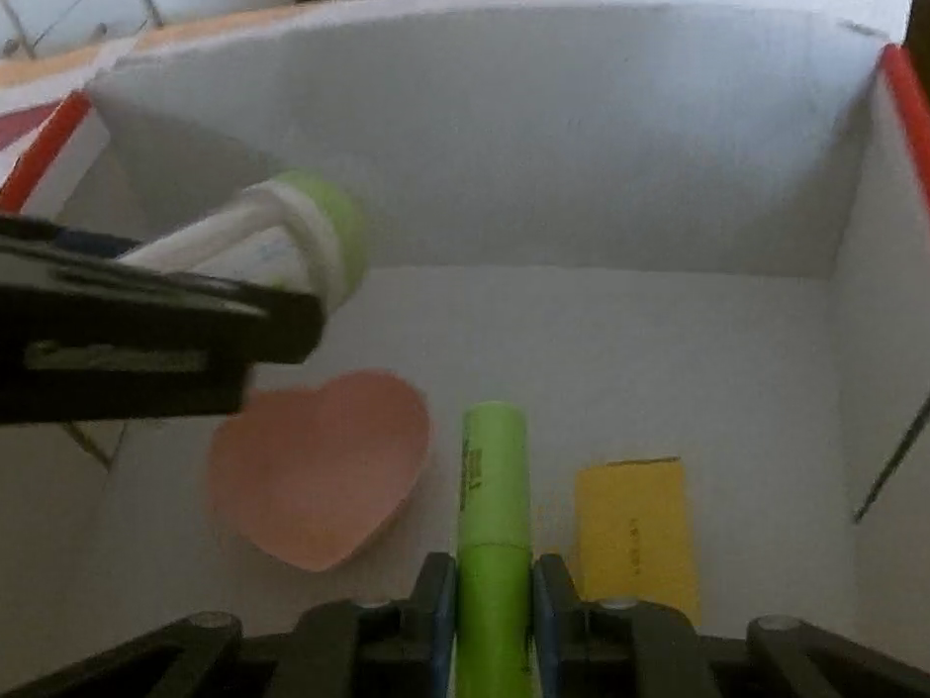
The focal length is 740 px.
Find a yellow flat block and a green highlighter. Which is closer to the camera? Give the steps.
Yellow flat block: at (636, 516), depth ≈ 18.6 cm
Green highlighter: at (495, 565), depth ≈ 13.1 cm
Compare the depths: 13.1 < 18.6
Closer to the camera: green highlighter
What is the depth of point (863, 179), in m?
0.201
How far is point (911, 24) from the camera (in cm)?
159.0
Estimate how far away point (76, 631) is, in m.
0.220
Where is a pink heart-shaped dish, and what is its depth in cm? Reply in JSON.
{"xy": [325, 466], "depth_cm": 21.9}
